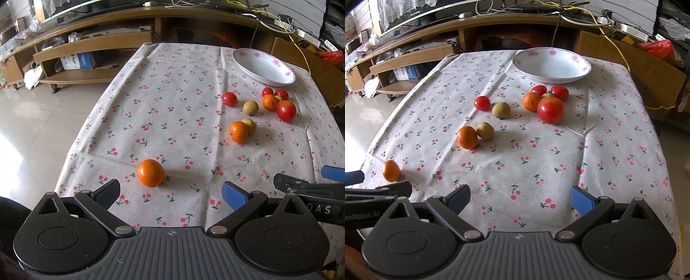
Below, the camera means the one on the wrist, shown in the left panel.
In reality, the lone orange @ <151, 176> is 0.03 m wide.
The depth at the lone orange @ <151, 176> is 0.18 m.
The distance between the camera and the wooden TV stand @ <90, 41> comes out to 0.46 m.
